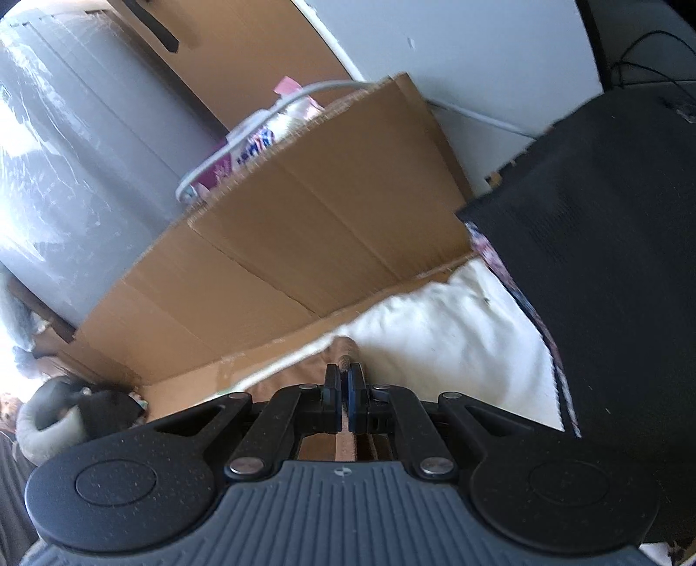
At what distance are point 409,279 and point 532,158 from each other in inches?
8.11

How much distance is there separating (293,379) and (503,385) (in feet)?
0.738

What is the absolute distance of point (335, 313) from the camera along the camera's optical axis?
430 millimetres

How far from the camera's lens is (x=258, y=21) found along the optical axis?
0.398 m

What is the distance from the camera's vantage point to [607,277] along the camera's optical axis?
12.0cm

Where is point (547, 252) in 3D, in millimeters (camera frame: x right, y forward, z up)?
(107, 144, 19)

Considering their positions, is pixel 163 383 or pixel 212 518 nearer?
pixel 212 518

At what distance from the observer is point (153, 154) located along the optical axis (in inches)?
17.09

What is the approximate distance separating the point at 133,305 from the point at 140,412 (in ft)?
0.995

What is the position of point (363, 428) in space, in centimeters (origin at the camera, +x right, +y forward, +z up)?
(0.7, 9.7, -4.4)

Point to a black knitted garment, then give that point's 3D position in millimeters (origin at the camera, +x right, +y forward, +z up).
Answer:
[609,261], at (134, 121, 14)

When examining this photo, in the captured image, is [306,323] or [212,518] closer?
[212,518]

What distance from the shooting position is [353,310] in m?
0.412

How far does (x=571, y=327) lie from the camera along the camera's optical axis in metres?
0.132

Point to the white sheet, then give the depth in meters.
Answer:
(435, 340), 0.287 meters

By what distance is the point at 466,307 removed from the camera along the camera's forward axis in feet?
0.965

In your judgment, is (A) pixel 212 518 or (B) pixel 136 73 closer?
(A) pixel 212 518

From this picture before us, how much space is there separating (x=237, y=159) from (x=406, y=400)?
336mm

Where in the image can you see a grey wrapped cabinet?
(65,174)

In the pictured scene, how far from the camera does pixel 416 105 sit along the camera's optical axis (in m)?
0.215
